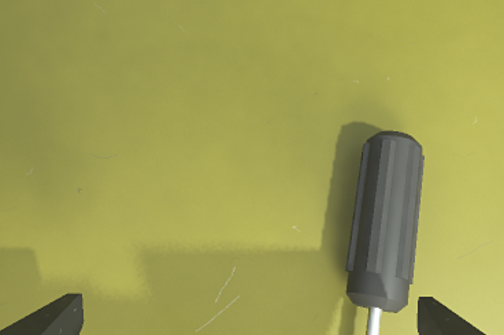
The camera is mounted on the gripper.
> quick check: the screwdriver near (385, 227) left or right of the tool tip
Right!
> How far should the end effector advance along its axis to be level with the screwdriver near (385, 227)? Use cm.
Approximately 2.7cm.
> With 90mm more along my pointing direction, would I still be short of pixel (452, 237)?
no
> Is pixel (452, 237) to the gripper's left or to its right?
Hmm, right.
